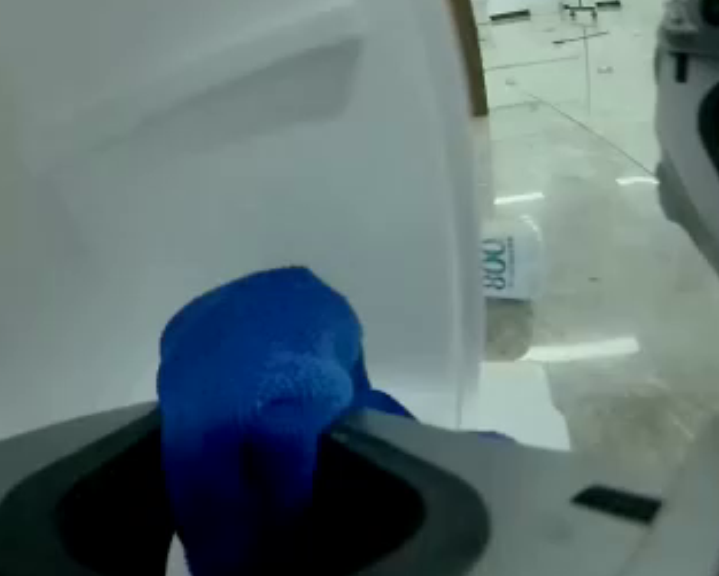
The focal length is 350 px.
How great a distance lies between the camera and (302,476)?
0.080m

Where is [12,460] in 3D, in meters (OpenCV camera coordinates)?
(-0.060, 0.037, 0.042)

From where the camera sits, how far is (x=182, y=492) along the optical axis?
0.248 ft

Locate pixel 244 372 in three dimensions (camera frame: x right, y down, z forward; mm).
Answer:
(-24, 19, 74)

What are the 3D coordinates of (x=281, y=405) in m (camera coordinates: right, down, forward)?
(-0.016, 0.027, 0.077)

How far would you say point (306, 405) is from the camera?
3.13 inches

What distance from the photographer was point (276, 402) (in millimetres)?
76

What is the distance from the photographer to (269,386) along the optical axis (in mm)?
75

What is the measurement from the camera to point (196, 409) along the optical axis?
7.2cm

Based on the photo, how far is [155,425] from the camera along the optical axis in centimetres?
7.3

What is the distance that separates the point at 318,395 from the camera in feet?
0.268

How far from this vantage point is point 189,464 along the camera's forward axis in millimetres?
73
